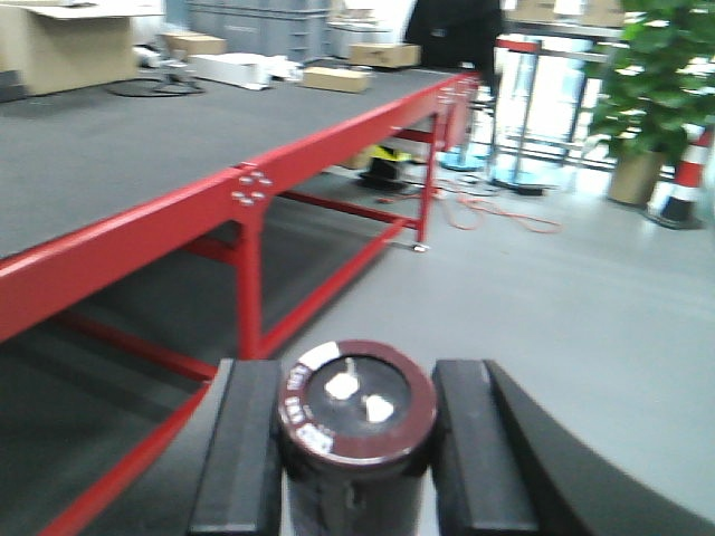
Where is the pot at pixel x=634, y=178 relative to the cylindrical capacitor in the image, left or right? right
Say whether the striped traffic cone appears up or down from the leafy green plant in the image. down
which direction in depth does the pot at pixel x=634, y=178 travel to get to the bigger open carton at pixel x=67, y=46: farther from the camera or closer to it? closer
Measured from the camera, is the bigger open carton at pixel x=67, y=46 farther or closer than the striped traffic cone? closer
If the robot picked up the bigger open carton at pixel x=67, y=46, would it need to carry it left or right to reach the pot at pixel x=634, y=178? right
